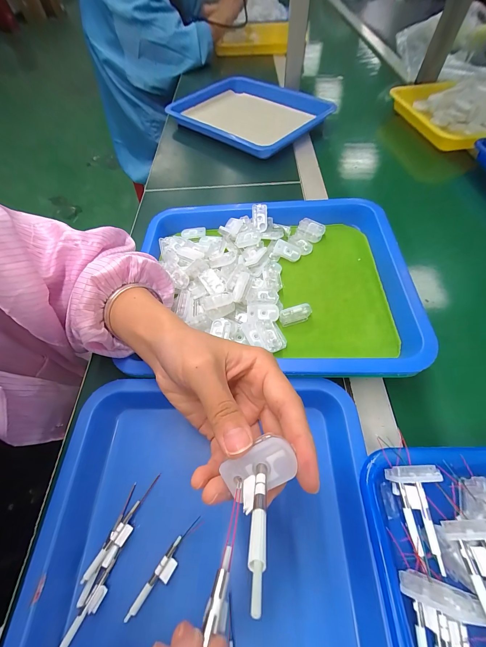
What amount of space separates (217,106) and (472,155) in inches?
23.67

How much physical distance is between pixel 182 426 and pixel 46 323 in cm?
16.9

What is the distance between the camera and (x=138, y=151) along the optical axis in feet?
3.578

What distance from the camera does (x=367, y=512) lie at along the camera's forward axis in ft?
0.663

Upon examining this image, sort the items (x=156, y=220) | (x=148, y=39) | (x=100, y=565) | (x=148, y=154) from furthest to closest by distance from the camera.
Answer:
(x=148, y=154) > (x=148, y=39) > (x=156, y=220) > (x=100, y=565)

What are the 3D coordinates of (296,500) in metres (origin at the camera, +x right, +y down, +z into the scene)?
(0.047, 0.154, 0.221)

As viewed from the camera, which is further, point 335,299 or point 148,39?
point 148,39

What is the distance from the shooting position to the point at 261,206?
0.359 meters

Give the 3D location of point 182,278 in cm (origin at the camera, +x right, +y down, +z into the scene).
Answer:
(-7.6, -5.7, 31.9)

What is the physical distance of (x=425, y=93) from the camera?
62.4 centimetres

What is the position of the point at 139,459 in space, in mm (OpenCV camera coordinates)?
(-105, 137, 255)

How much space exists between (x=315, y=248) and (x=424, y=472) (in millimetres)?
279

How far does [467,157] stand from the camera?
1.688ft

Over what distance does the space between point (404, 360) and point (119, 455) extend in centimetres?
29.6

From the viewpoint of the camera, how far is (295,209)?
37.3 centimetres

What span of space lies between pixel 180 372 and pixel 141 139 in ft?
4.032

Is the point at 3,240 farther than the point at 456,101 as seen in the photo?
No

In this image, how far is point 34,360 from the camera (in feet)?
0.922

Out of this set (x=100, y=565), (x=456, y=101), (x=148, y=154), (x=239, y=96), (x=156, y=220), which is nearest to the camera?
(x=100, y=565)

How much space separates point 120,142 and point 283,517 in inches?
55.91

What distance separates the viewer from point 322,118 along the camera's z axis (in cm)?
53.7

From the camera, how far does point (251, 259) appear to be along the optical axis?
327 mm
